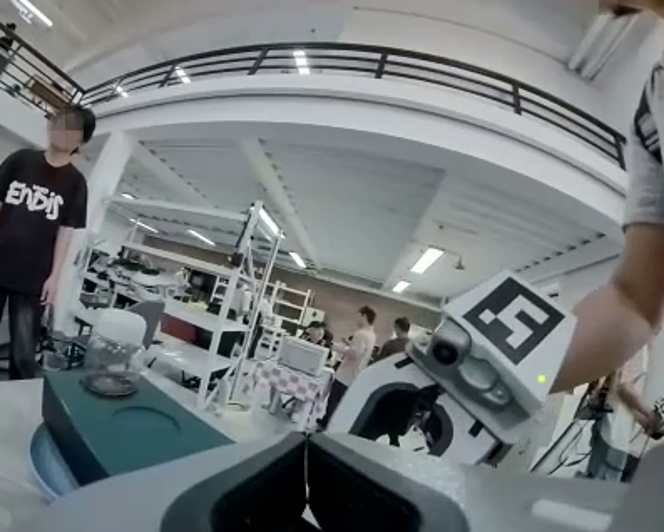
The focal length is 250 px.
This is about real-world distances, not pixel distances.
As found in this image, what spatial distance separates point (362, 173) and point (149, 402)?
290.4 centimetres

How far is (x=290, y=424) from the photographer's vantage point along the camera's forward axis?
2.627 meters

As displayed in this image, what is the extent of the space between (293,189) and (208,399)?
9.481 feet

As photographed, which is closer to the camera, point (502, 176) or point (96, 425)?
point (96, 425)

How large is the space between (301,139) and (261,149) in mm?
817

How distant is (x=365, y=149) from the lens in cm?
205.3

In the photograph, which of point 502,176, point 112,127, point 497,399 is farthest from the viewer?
point 112,127

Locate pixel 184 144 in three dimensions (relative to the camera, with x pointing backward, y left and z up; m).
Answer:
(-2.917, 1.864, 1.663)

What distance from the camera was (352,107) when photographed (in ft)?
6.243

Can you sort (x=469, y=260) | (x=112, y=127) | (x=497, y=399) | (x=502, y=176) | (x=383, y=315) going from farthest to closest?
(x=383, y=315)
(x=469, y=260)
(x=112, y=127)
(x=502, y=176)
(x=497, y=399)

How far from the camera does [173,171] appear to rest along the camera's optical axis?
3.721m

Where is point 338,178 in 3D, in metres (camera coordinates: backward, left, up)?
(-3.033, -0.088, 1.056)

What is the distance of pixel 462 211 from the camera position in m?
2.850

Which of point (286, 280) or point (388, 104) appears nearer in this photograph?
point (388, 104)

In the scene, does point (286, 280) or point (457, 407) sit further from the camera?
point (286, 280)

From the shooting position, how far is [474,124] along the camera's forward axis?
1764 mm

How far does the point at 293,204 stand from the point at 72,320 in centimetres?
346.1

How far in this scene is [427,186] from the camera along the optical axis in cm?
270.7

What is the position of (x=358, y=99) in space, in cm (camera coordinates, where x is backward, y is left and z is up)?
(-189.8, -22.9, 132.9)

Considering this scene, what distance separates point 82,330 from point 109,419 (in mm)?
3673

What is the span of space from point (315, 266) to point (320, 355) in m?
3.033

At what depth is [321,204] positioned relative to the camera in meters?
3.768

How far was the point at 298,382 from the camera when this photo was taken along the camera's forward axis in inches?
81.37
